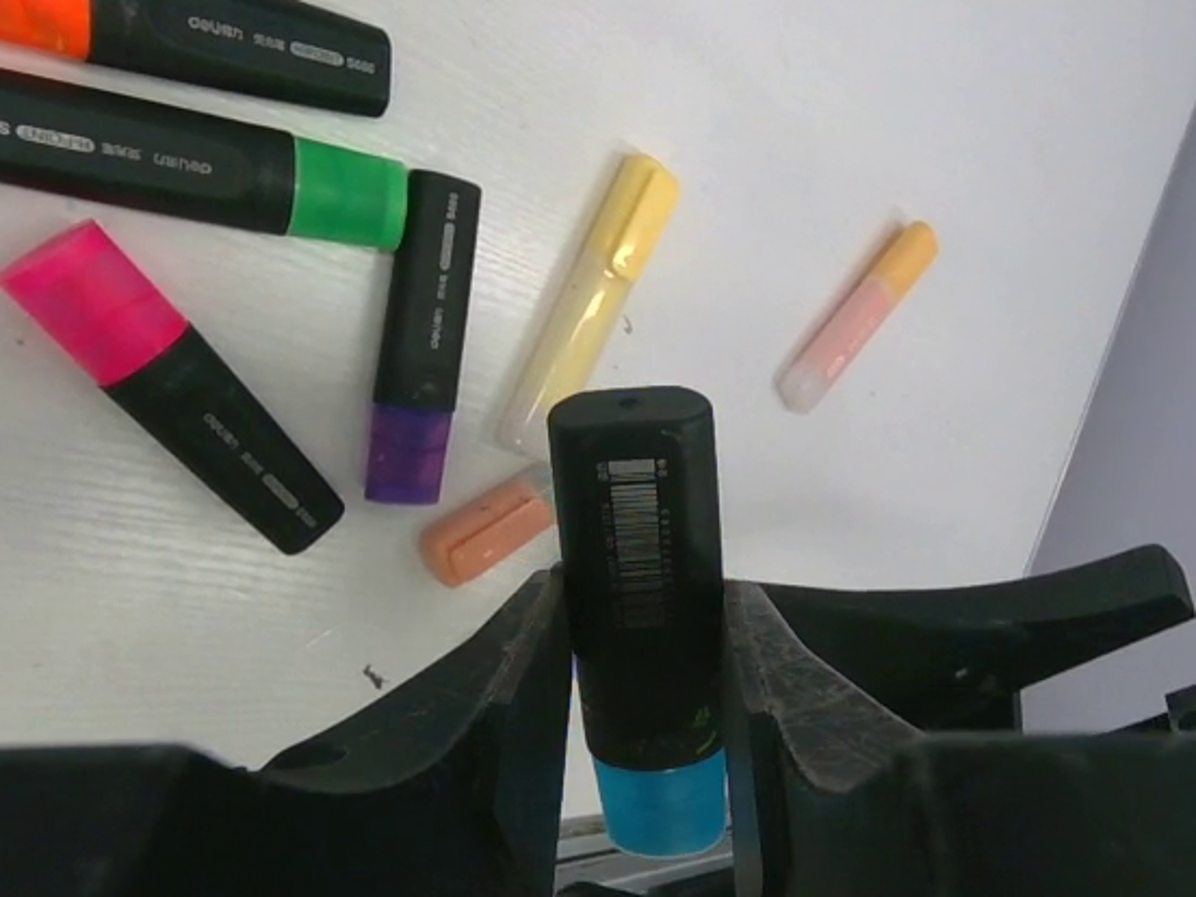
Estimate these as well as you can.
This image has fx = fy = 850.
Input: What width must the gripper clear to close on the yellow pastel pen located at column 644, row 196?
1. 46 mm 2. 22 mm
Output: 2
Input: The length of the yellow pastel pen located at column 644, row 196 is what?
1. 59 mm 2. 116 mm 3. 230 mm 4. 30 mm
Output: 2
